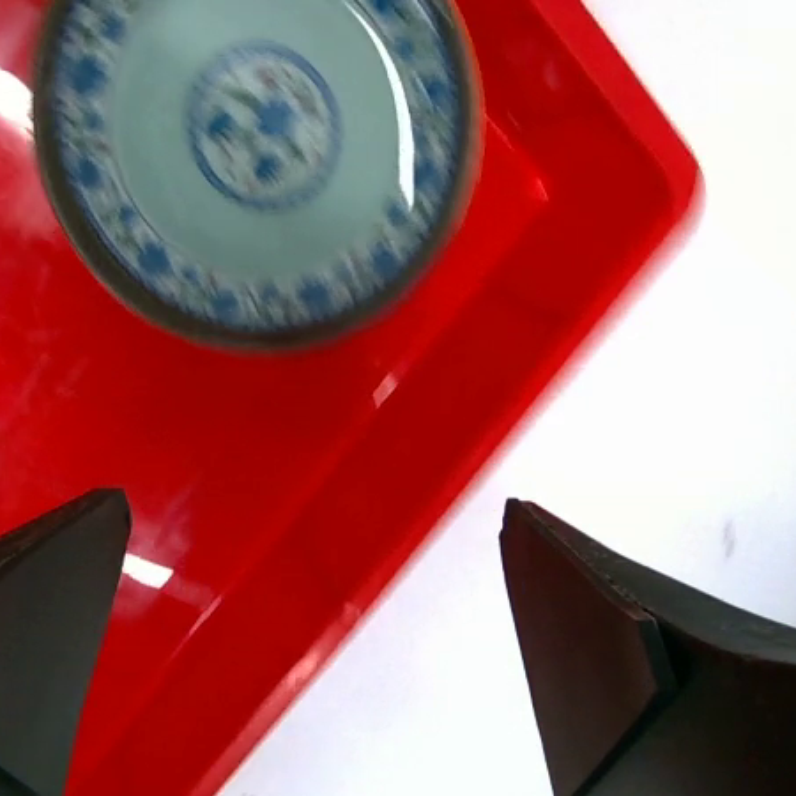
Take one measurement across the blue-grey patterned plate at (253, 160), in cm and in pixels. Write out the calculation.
True size ≈ 14.5 cm
Opposite edges: (43, 172), (466, 172)
Apparent size = 466 - 43 = 423 px
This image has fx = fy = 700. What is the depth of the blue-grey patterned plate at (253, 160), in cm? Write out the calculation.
Depth = focal length * true size / apparent size = 700 * 14.5 / 423 = 24.0 cm
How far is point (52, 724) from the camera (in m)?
0.113
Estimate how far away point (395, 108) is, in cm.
24.4
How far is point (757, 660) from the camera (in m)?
0.061
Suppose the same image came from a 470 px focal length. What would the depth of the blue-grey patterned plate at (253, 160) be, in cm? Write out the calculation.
Depth = focal length * true size / apparent size = 470 * 14.5 / 423 = 16.1 cm
